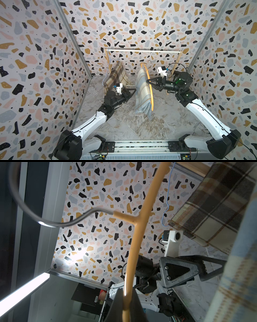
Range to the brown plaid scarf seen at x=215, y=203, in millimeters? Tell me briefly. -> Roughly 313 mm from the viewpoint.
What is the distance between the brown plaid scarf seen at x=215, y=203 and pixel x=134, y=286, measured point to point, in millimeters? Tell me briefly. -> 405 mm or so.
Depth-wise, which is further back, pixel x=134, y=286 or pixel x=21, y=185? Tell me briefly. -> Pixel x=21, y=185 is further.
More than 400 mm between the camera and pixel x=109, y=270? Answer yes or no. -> Yes.
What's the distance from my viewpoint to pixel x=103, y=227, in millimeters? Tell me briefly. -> About 726 mm from the camera.
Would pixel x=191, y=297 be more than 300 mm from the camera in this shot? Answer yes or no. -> Yes.
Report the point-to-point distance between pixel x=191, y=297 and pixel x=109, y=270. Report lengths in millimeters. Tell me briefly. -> Roughly 588 mm in a straight line.
